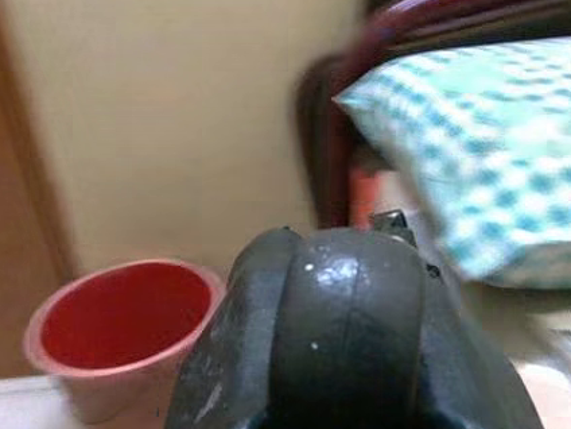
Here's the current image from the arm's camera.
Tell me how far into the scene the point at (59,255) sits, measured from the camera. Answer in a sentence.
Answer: In camera coordinates, the point at (59,255) has a depth of 102.2 centimetres.
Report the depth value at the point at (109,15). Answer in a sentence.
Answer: The z-distance from the camera to the point at (109,15) is 83.6 centimetres.
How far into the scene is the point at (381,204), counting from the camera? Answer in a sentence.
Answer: From where the picture was taken, the point at (381,204) is about 66.3 centimetres away.
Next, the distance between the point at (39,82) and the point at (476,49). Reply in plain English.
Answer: Straight-line distance, the point at (39,82) to the point at (476,49): 65.2 centimetres.
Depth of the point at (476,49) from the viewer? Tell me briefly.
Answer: The scene depth at the point at (476,49) is 67.0 centimetres.
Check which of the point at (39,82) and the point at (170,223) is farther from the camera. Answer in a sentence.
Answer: Of the two, the point at (39,82) and the point at (170,223), the farther is the point at (170,223).
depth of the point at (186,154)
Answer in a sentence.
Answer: Measured from the camera, the point at (186,154) is 94.0 centimetres away.
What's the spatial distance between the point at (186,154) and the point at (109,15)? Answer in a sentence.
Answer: The distance of the point at (186,154) from the point at (109,15) is about 24.5 centimetres.
